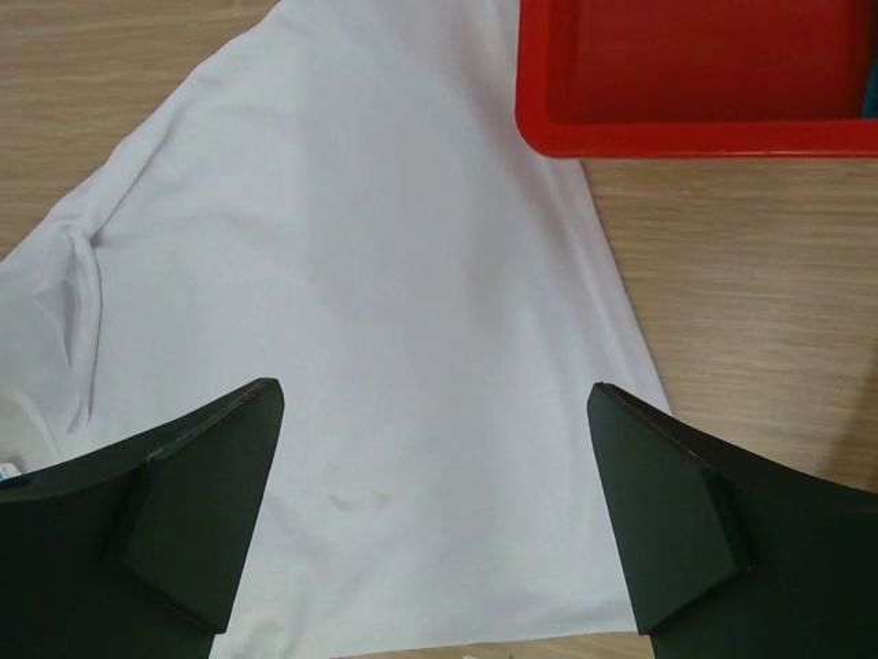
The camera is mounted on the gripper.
For alignment with the red tray at pixel column 623, row 78, is a left correction of the hand required?
Answer: no
For alignment with the white cloth at pixel column 334, row 220, is a left correction of the hand required?
Answer: yes
How much more forward travel do the fingers need to be level with the red tray at pixel column 623, row 78? Answer in a sentence.
Answer: Measured along the approach axis, the fingertips are short of the red tray at pixel column 623, row 78 by 20.2 cm.
What's the z-distance of the white cloth at pixel column 334, row 220 from the camera? Answer in a sentence.
Answer: In this image, the depth of the white cloth at pixel column 334, row 220 is roughly 35.0 cm.
